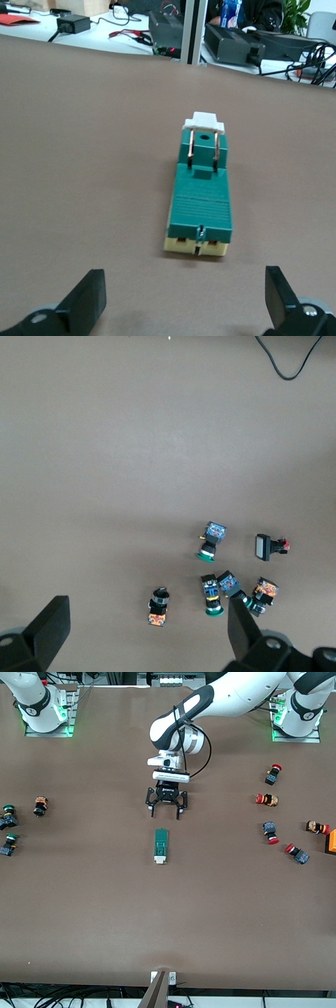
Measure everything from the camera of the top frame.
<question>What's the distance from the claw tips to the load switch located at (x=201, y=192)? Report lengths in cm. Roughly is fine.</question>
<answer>It's 6 centimeters.</answer>
